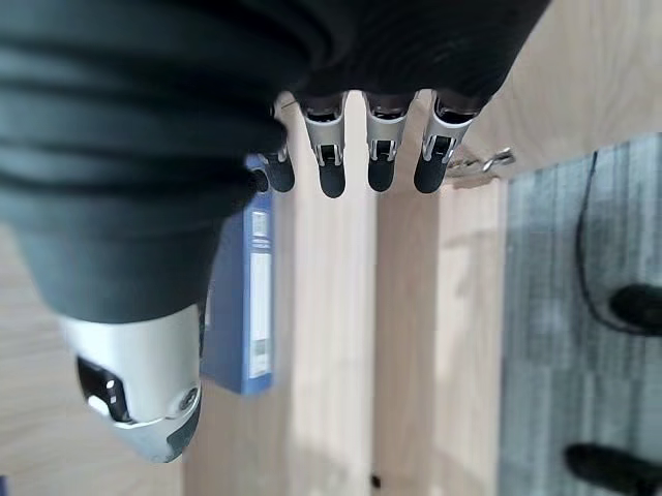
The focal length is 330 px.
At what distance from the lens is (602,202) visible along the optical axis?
1.775ft

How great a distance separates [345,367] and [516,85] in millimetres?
318

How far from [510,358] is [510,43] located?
0.68 metres

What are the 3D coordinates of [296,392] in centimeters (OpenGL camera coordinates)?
(-2.4, -14.6, -37.7)

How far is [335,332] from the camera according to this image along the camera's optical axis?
34.1 centimetres

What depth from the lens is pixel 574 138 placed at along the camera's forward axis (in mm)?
449

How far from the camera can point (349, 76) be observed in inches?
2.99

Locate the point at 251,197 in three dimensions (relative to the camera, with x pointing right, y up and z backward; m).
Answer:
(-0.013, 0.014, -0.067)

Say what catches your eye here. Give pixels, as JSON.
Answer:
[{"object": "cabinet shelf", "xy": [331, 340]}]

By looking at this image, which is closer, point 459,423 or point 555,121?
point 555,121

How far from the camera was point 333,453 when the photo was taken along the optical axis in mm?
346

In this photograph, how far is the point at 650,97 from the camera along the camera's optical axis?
0.35 meters

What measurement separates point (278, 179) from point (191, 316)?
107 millimetres

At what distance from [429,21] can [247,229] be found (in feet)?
0.95

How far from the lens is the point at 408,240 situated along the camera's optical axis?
0.70 meters

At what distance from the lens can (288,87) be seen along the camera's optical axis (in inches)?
2.39

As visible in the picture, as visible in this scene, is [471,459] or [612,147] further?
[471,459]

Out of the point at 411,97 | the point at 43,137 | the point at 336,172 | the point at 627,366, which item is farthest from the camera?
the point at 627,366
